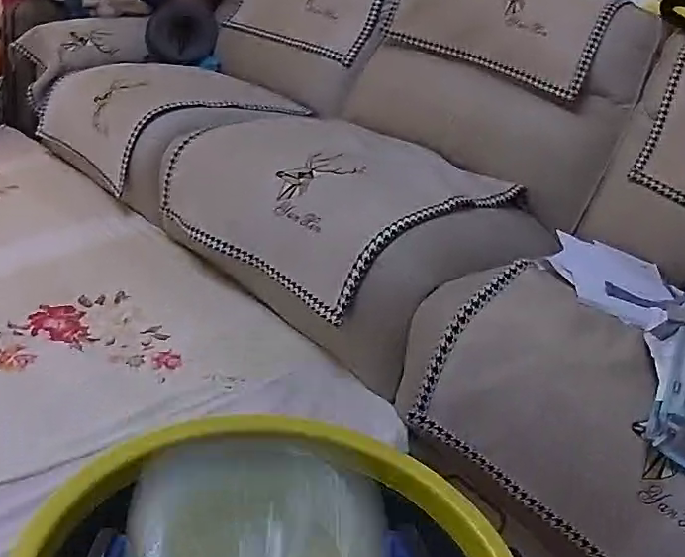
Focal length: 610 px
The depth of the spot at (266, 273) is 113.2 cm.
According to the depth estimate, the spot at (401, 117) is 154.6 cm from the camera.
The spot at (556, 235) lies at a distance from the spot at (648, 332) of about 35.3 cm.
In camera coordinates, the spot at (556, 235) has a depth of 113.4 cm.
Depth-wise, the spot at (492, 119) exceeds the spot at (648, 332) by 56.9 cm.
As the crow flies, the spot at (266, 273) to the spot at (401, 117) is 65.4 cm.
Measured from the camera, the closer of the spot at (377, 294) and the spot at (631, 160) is the spot at (377, 294).
